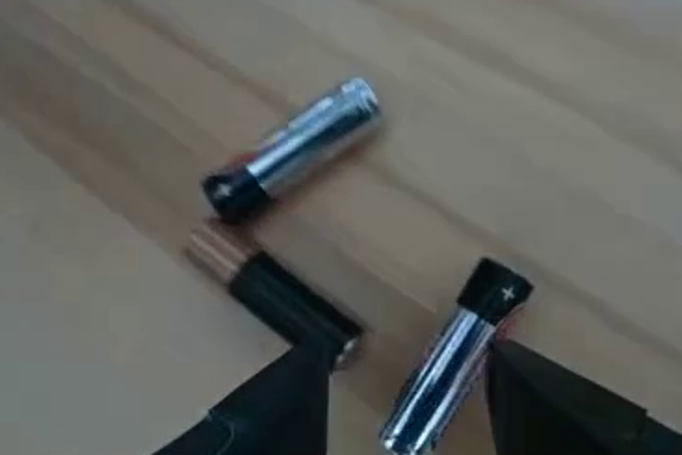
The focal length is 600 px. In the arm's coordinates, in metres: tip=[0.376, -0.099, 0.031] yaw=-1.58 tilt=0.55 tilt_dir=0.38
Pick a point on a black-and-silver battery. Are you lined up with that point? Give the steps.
Black-and-silver battery: pixel (498, 288)
Going straight down, the gripper lands at: (429, 352)
Error right in the image ≈ 0.016 m
Error up in the image ≈ 0.015 m
Image right, in the arm's axes = (cos(yaw), sin(yaw)) = (cos(-1.58), sin(-1.58)) = (-0.009, -1.000)
Image up, in the arm's axes = (-sin(yaw), cos(yaw)) = (1.000, -0.009)
Move = error right × image right + error up × image up = 0.016 × (-0.009, -1.000) + 0.015 × (1.000, -0.009) = (0.015, -0.016) m
New position = tip + move = (0.376, -0.099) + (0.015, -0.016) = (0.391, -0.115) m
Distance to move = √(0.015² + (-0.016)²) = 0.022 m
Lined up (within 0.02 m)? 0.022 ≥ 0.02, so no
